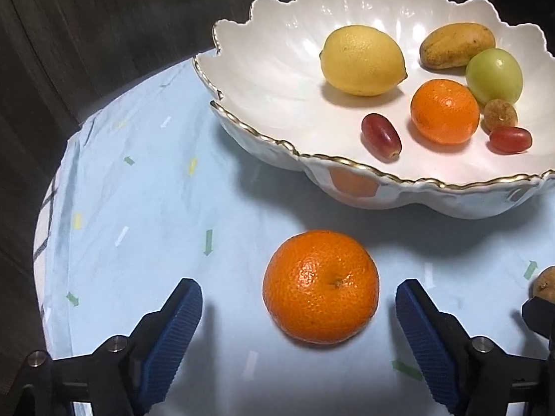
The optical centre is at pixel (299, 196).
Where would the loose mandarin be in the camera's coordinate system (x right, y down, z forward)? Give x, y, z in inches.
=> (0.3, 1.2, 4.2)
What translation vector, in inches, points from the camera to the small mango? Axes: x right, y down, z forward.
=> (5.4, -5.4, 8.4)
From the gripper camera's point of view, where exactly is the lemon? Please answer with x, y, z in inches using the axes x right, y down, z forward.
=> (1.7, -3.7, 7.4)
